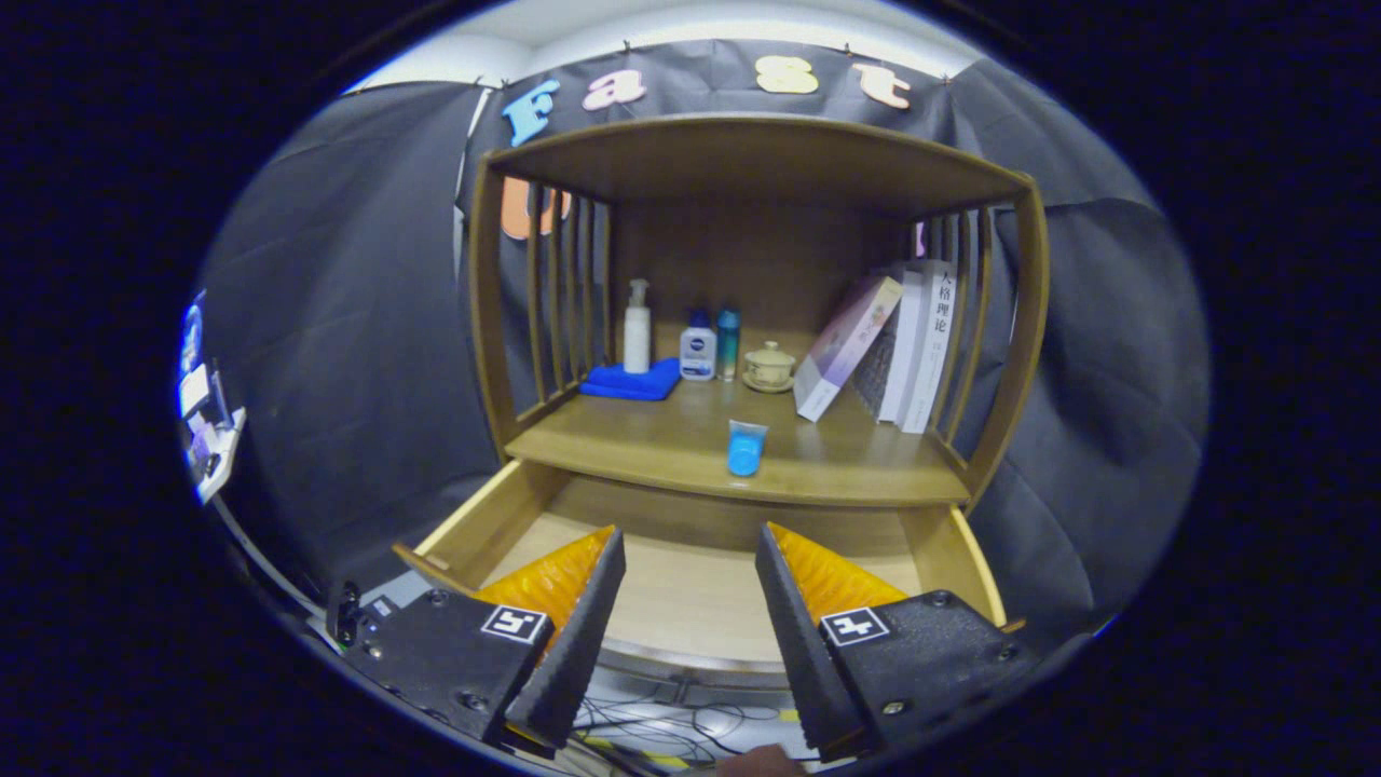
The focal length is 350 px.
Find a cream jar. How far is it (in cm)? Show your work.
Pixel: (769, 367)
Edges: (742, 365), (793, 368)
Apparent span = sqrt((793 - 742)**2 + (368 - 365)**2) = 51 px
Physical span ~ 8.4 cm
Distance from the camera = focal length * physical span / apparent span = 350 * 8.4 / 51 = 57.6 cm
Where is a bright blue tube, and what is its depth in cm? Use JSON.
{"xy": [746, 447], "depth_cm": 32.7}
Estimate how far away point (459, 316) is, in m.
0.925
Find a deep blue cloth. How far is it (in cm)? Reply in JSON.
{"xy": [632, 381], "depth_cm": 52.7}
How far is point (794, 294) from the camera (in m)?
0.560
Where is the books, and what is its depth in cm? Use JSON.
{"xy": [900, 340], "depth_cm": 39.4}
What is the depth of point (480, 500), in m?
0.289
